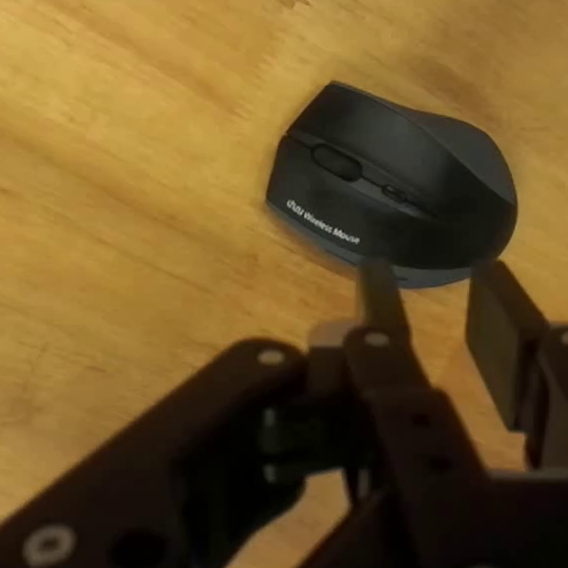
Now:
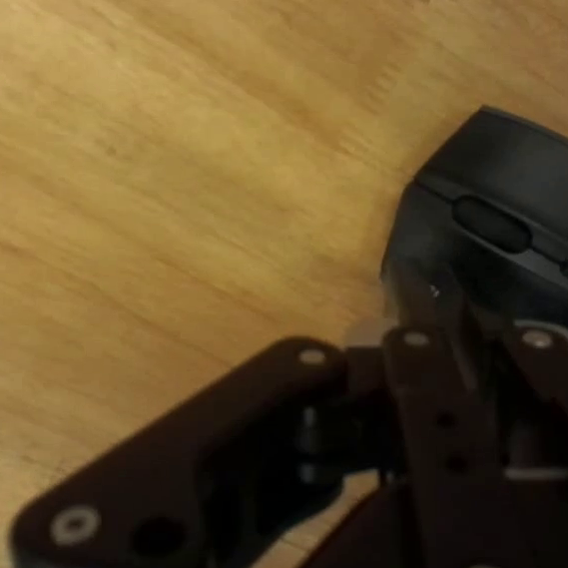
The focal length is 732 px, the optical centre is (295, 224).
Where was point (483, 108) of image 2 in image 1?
[332, 82]
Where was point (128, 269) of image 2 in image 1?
[87, 203]
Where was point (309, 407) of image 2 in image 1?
on the gripper
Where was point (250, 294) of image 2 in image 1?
[176, 219]
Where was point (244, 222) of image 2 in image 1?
[169, 167]
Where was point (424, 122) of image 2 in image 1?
[295, 93]
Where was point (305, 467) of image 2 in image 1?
on the gripper
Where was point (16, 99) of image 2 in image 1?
[3, 84]
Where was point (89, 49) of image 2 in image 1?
[53, 48]
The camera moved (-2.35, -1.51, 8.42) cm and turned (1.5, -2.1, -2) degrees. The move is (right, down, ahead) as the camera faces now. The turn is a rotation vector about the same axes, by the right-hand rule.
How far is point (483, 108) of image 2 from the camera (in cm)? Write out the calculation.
In image 1: (332, 82)
Lens distortion: small
Corrected for the turn = (332, 82) rotated by (-1.5, 2.1, 2) degrees = (363, 103)
Shift in x = 363 − 483 = -120 px
Pixels from centre = 363 − 295 = 68 px
Depth = (focal length × move right − pixels from centre × move ahead) / shift = (732 × (-2.35) − 68 × 8.42) / (-120) = (-1720.2 − 572.56) / (-120) = -2292.76 / (-120) = 19.1 cm
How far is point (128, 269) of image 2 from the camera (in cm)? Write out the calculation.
In image 1: (87, 203)
Lens distortion: small
Corrected for the turn = (87, 203) rotated by (-1.5, 2.1, 2) degrees = (116, 216)
Shift in y = 216 − 269 = -53 px
Pixels from centre = 216 − 224 = -8 px
Depth = (focal length × move down − pixels from centre × move ahead) / shift = (732 × (-1.51) − (-8) × 8.42) / (-53) = (-1105.32 − (-67.36)) / (-53) = -1037.96 / (-53) = 19.6 cm
